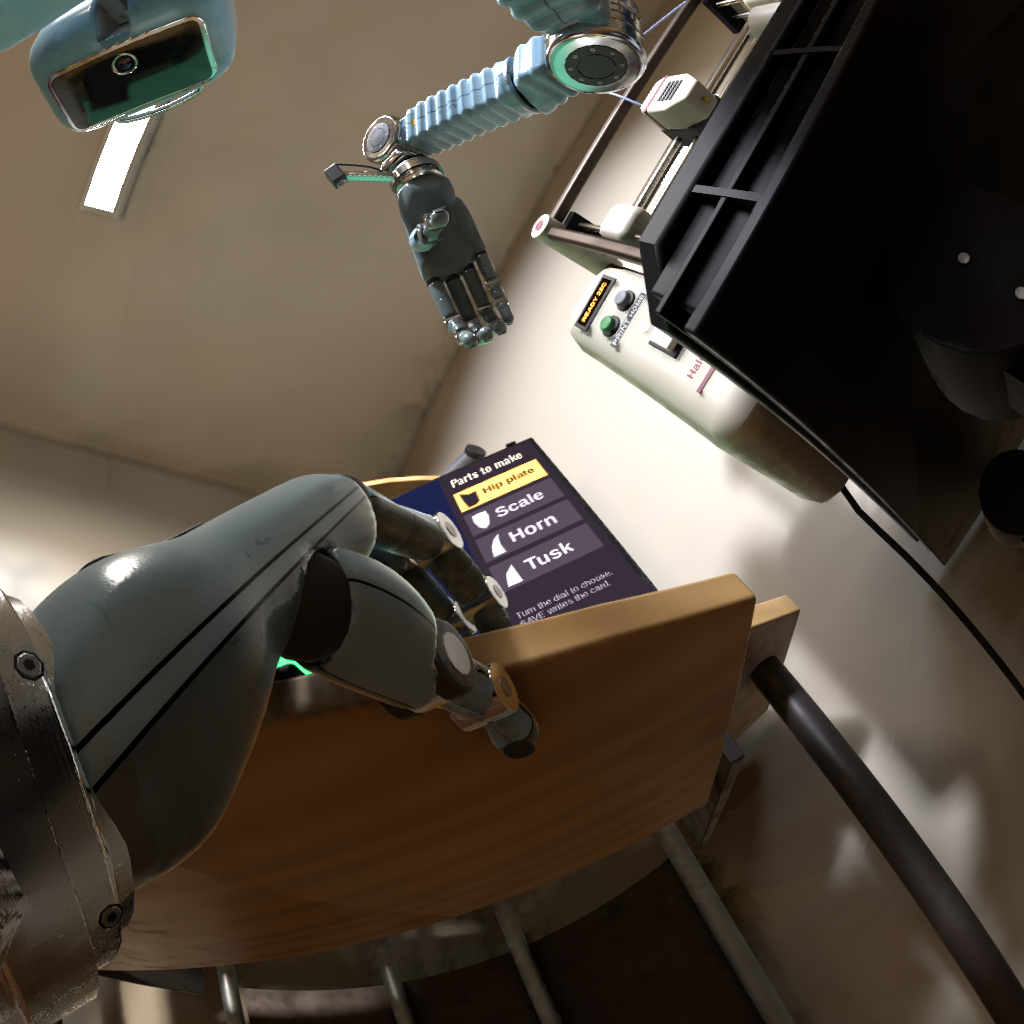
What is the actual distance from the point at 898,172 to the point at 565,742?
31.0 cm

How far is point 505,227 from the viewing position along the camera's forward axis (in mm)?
1704

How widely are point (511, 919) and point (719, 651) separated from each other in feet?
2.384

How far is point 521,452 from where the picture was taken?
1.085 meters

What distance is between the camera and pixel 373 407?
193.7 centimetres

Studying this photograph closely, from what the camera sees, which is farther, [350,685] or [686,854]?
[686,854]

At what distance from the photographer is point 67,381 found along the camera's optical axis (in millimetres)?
1377

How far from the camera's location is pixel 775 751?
62.0 cm

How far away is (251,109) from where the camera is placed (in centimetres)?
115.6

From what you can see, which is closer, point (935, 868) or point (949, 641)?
point (935, 868)

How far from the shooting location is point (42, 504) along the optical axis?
121.6 cm

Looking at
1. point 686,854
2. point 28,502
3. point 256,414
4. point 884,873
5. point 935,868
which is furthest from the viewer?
point 256,414

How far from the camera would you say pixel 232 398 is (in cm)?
170.0

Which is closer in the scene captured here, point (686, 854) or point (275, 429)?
point (686, 854)

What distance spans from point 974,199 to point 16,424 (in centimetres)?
247.6

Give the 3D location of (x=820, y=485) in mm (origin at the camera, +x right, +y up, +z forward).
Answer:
(269, 23, 395)

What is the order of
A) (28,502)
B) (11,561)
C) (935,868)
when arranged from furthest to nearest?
1. (28,502)
2. (11,561)
3. (935,868)

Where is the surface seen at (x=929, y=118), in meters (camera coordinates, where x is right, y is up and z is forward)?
(0.200, 0.189, 0.137)

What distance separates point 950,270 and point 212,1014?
4.212ft

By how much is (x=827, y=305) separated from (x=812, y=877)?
2.384 ft

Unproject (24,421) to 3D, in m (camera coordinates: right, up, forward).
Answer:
(-1.905, 0.354, 1.359)

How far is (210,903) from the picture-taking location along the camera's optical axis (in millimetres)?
236
